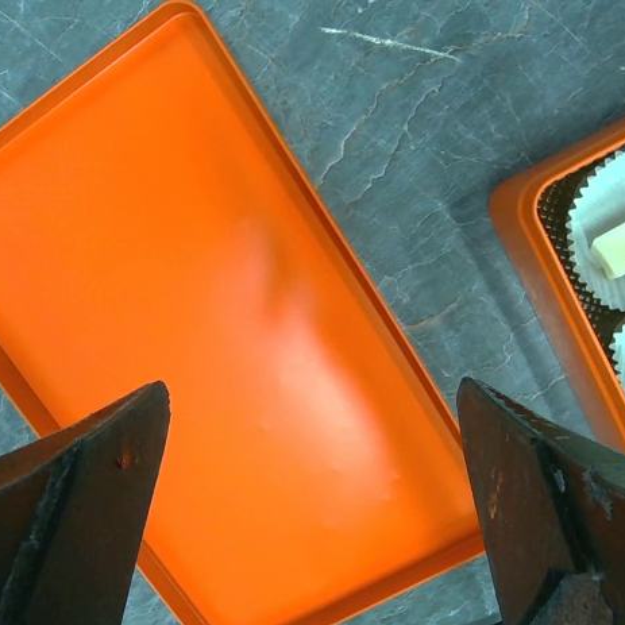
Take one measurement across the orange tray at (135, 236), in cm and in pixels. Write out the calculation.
Physical size ≈ 32.9 cm
Opposite edges: (32, 107), (397, 592)
Size in pixels = √((397 - 32)² + (592 - 107)²) = 607 px
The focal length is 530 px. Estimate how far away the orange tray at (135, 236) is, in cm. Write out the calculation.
Distance from the camera = focal length · physical size / size in pixels = 530 · 32.9 / 607 = 28.7 cm
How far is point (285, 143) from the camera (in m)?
0.262
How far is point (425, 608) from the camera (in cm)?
31.4
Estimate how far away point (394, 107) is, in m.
0.256
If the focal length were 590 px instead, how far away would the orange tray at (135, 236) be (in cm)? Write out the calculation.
Distance from the camera = focal length · physical size / size in pixels = 590 · 32.9 / 607 = 32.0 cm
